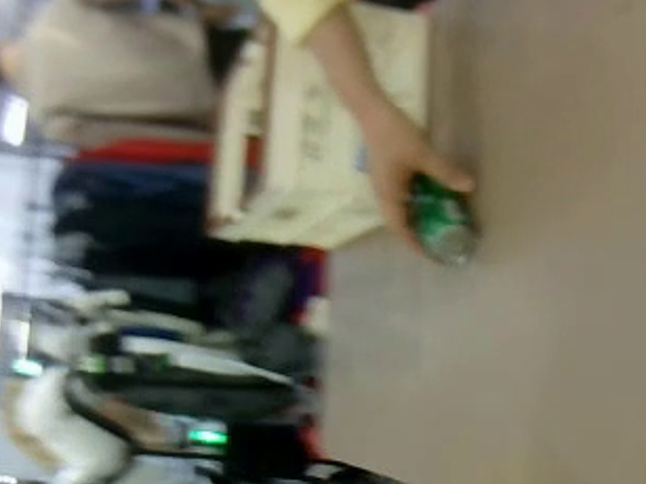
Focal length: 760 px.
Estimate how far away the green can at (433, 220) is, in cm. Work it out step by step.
Real size: about 6.3 cm
Edge pixels: (411, 220), (472, 220)
Apparent size = 472 - 411 = 61 px
Distance from the camera = focal length * real size / apparent size = 760 * 6.3 / 61 = 78.5 cm
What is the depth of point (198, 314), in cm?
213.8
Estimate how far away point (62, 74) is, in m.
2.435
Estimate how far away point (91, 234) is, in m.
2.056
